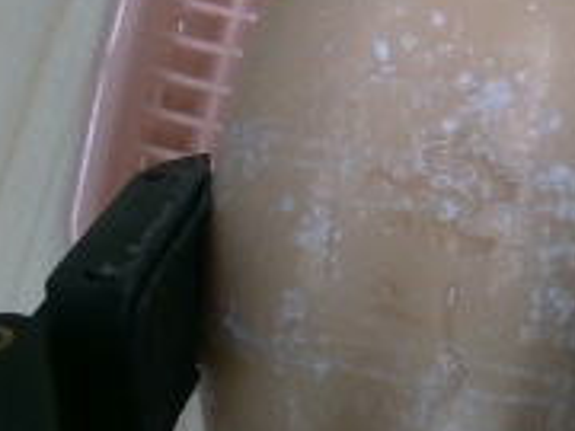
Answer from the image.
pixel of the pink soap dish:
(x=161, y=49)
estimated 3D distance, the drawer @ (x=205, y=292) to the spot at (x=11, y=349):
No drawer visible
